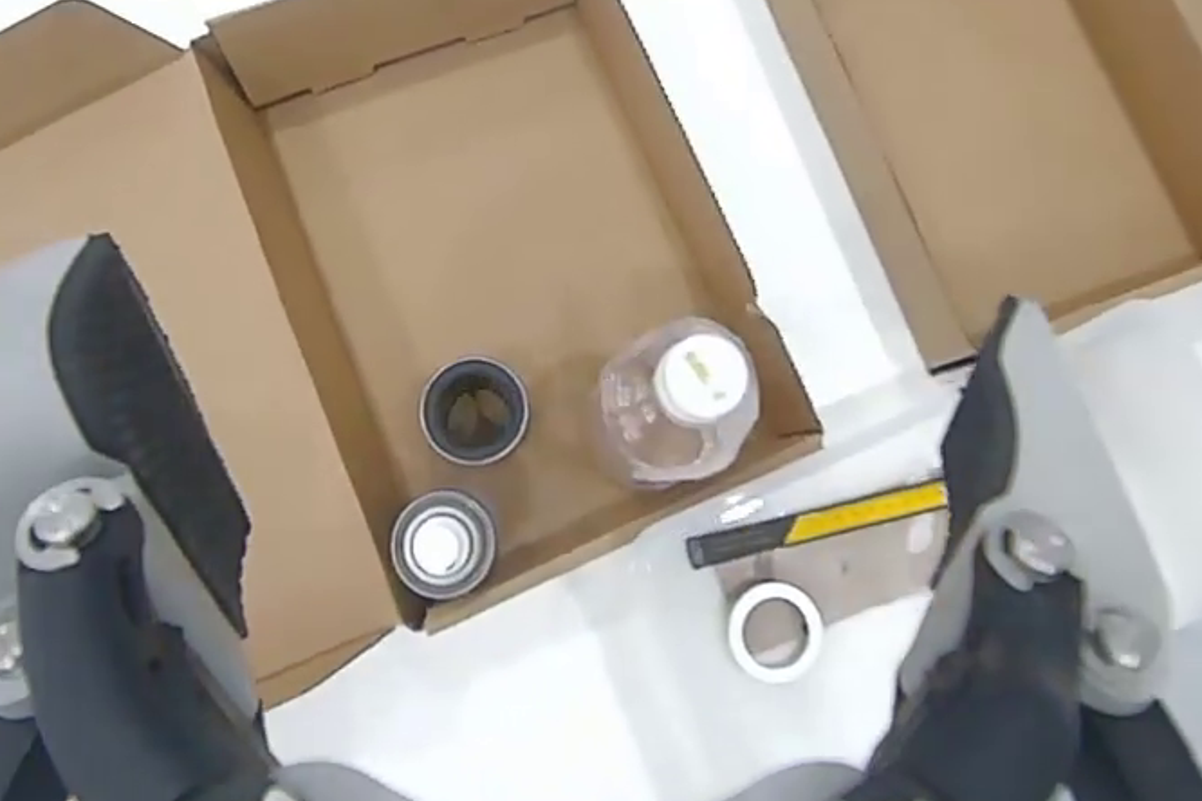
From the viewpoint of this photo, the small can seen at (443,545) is 356 mm away.
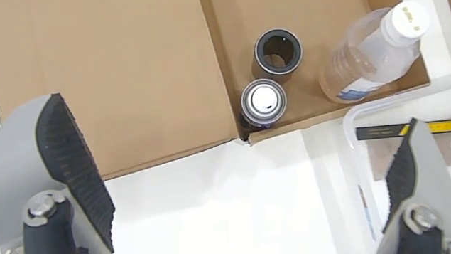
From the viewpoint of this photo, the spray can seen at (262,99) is 320 mm away.
